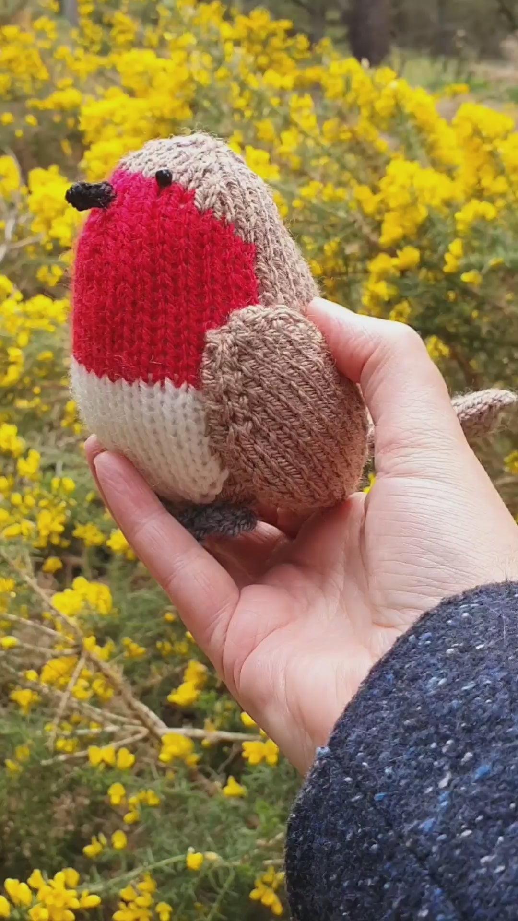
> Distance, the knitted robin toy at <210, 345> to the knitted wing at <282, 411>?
Roughly 3.0 cm in a straight line.
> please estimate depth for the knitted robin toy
The camera is 33.3 cm from the knitted robin toy.
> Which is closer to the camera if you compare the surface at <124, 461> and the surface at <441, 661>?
The surface at <441, 661> sits closer.
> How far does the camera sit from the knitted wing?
It's 33.8 cm away.
